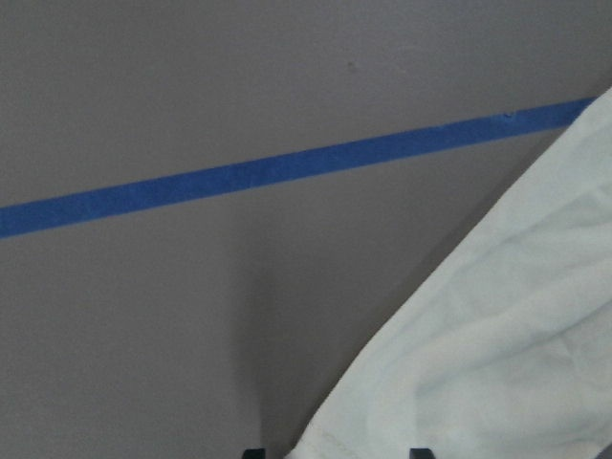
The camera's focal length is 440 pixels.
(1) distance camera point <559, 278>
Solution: 17.6 cm.
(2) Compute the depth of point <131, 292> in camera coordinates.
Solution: 15.1 cm.
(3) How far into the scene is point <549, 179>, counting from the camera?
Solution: 17.7 cm.
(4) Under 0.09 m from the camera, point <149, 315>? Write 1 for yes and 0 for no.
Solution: 0
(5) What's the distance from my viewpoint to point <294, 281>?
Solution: 16.1 cm.
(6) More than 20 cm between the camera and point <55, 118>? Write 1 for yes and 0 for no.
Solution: 0
